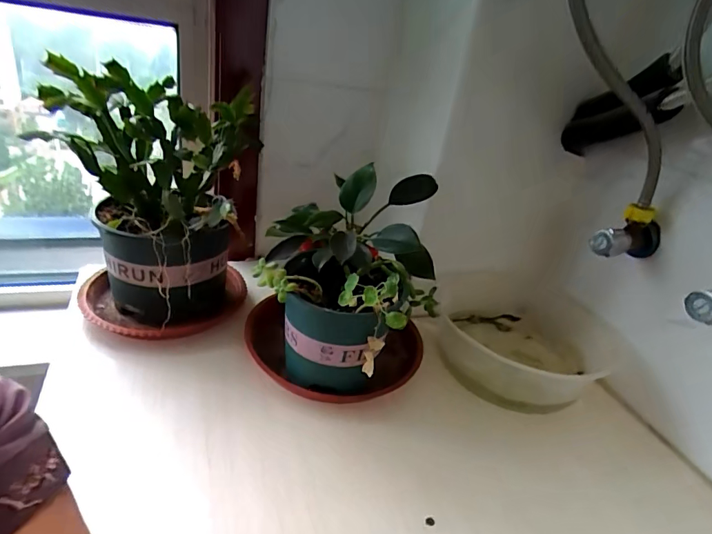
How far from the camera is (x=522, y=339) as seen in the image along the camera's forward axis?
2.194 feet

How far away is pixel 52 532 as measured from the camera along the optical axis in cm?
26.5

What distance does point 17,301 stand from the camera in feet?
2.735

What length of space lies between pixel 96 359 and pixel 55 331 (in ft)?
0.291

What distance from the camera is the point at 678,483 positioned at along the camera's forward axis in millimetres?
504

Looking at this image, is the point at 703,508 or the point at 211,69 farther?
the point at 211,69

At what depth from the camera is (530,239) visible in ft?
2.143

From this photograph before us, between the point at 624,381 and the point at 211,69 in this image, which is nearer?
the point at 624,381

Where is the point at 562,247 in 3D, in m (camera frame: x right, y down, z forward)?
(0.305, -0.029, 0.661)

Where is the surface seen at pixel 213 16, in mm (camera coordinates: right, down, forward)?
(-221, -389, 695)

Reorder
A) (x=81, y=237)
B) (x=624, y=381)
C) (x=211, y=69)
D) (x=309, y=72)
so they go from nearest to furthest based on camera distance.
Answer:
(x=624, y=381), (x=309, y=72), (x=211, y=69), (x=81, y=237)

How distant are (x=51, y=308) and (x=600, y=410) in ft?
2.989

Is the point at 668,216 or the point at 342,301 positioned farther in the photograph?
the point at 668,216

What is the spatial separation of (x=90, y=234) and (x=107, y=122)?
74.0 cm

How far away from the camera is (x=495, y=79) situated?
60.2cm

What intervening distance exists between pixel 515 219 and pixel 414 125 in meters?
0.255

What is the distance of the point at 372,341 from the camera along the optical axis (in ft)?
1.503

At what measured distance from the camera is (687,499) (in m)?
0.489

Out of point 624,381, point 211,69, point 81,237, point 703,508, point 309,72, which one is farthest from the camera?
point 81,237

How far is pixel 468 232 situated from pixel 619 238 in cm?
18.6

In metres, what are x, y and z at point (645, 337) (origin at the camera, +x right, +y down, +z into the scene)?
(0.355, 0.086, 0.548)

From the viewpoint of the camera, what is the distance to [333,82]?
2.151ft

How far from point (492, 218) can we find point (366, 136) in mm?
305
